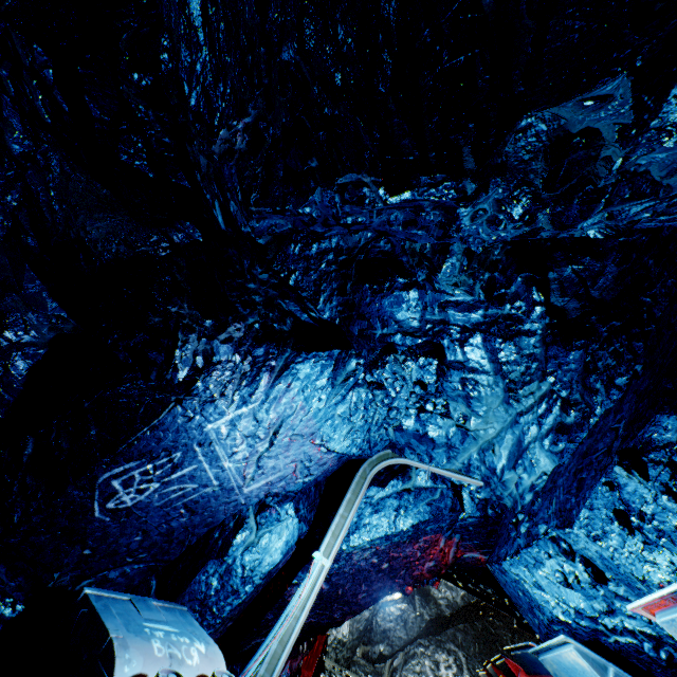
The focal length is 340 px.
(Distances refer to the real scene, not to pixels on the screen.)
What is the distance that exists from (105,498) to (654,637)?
200 inches

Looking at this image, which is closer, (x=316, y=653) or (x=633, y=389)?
(x=633, y=389)

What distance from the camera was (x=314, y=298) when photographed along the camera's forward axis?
4285 mm

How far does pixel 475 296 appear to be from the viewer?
145 inches

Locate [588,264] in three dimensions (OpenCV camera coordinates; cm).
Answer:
(230, -68, 311)

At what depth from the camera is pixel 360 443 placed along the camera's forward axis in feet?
16.2

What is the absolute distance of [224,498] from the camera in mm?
4391

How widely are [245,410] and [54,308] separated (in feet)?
7.45

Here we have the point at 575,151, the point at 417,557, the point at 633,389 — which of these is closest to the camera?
the point at 575,151

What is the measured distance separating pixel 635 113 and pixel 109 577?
5917mm

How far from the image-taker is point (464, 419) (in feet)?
14.7

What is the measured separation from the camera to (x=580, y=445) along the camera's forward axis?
3195 millimetres

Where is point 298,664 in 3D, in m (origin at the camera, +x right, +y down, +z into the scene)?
(-0.67, 5.52, 5.73)

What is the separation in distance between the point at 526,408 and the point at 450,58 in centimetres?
352

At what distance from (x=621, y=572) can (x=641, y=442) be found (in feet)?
3.85

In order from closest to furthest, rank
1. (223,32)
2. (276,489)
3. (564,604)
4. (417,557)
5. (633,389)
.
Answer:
(223,32)
(633,389)
(564,604)
(276,489)
(417,557)

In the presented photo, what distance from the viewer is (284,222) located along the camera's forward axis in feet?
9.48

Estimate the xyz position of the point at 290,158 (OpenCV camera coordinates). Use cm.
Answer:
(-29, -110, 206)

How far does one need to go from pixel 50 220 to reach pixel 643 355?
525 centimetres

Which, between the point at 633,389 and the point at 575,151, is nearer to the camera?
the point at 575,151

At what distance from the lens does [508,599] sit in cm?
794

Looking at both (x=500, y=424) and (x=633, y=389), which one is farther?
(x=500, y=424)

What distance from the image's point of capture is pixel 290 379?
413cm
